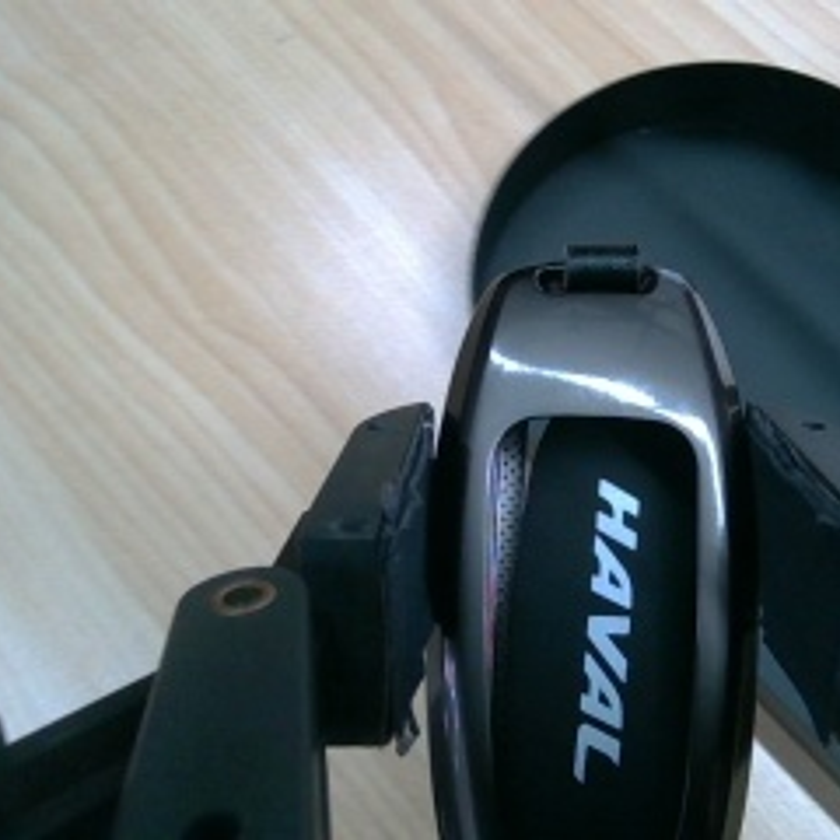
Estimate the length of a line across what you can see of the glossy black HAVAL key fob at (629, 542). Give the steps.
Real span ≈ 3.6 cm
Opposite edges: (435, 542), (747, 542)
Span in pixels = 747 - 435 = 312 px
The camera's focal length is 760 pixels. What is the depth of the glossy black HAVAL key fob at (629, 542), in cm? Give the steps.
Distance from the camera = focal length * real span / span in pixels = 760 * 3.6 / 312 = 8.8 cm
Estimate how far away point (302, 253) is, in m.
0.26
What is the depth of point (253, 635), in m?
0.06
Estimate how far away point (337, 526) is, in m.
0.07
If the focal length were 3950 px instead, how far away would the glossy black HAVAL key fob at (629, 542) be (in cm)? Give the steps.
Distance from the camera = focal length * real span / span in pixels = 3950 * 3.6 / 312 = 45.6 cm
